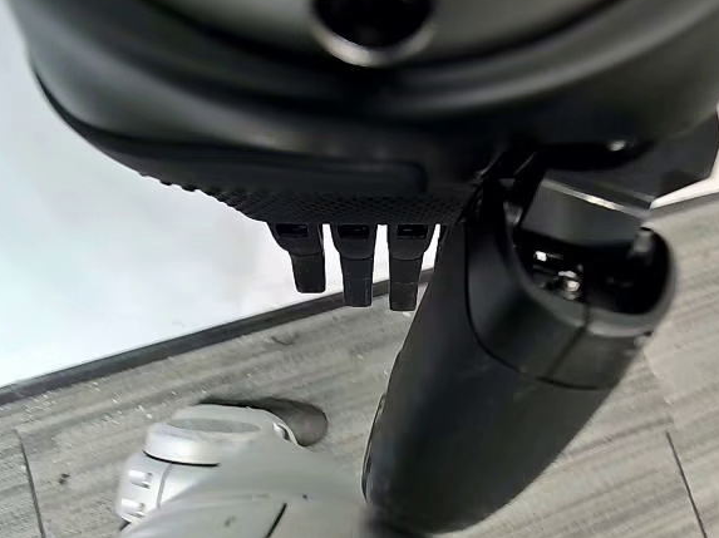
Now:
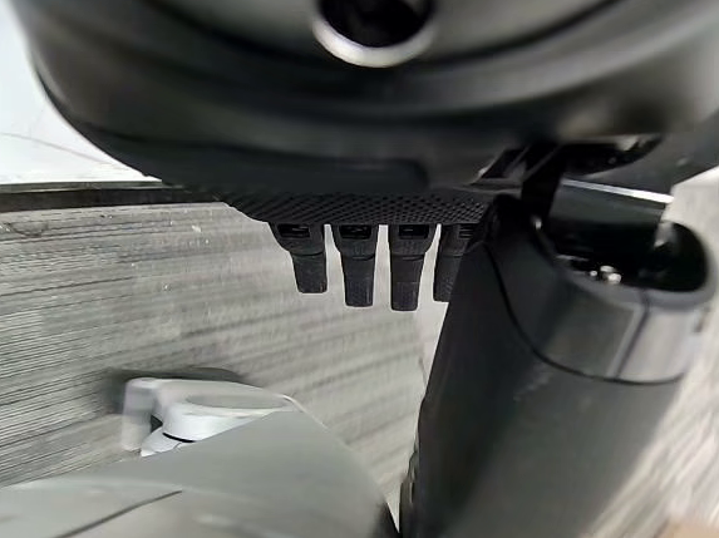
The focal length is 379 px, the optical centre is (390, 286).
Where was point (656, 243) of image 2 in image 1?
on the gripper
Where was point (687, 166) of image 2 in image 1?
on the gripper
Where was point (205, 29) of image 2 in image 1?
on the gripper
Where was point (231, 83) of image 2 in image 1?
on the gripper
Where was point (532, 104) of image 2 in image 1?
on the gripper
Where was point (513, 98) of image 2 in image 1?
on the gripper
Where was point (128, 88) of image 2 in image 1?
on the gripper
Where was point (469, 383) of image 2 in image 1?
on the gripper
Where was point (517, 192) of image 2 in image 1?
on the gripper
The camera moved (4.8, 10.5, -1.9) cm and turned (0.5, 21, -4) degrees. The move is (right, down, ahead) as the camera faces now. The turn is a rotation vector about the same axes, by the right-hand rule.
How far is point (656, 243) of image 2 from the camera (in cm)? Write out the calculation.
In image 1: it moves with the camera, so can't triangulate
Estimated depth ≈ 5.7 cm
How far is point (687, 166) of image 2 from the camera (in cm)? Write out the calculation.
In image 1: it moves with the camera, so can't triangulate
Estimated depth ≈ 5.3 cm
